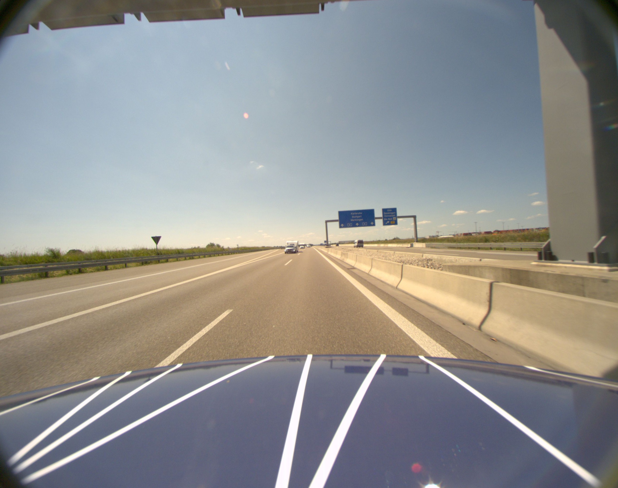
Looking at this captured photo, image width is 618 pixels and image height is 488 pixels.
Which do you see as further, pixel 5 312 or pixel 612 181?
pixel 5 312

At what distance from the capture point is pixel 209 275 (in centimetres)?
1316

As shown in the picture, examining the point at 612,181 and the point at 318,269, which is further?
the point at 318,269

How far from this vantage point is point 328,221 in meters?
52.9

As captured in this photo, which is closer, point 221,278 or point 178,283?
point 178,283

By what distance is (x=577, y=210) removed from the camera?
317cm

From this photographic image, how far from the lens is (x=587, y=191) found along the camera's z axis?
3.03 metres

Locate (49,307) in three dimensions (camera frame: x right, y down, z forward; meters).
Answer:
(-8.03, 1.88, 6.70)

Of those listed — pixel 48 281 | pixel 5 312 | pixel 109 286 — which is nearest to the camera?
pixel 5 312

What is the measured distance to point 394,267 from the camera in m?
7.65

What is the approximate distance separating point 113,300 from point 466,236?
44914 mm

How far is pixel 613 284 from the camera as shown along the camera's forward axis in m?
2.77

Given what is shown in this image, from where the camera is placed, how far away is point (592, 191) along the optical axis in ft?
9.74

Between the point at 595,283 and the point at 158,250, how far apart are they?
34.9m

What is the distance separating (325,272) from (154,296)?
798cm

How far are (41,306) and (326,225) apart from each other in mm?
48049

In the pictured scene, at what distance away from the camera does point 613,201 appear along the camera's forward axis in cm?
292

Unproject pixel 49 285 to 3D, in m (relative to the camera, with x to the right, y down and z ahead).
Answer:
(-13.28, 2.01, 11.05)

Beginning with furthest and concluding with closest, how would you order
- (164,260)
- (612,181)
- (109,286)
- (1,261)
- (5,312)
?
(164,260) → (1,261) → (109,286) → (5,312) → (612,181)

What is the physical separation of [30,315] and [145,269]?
13.9 meters

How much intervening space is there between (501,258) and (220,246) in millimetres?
49950

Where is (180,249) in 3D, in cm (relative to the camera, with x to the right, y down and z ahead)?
(-2030, 52, 3389)

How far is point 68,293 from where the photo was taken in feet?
28.7
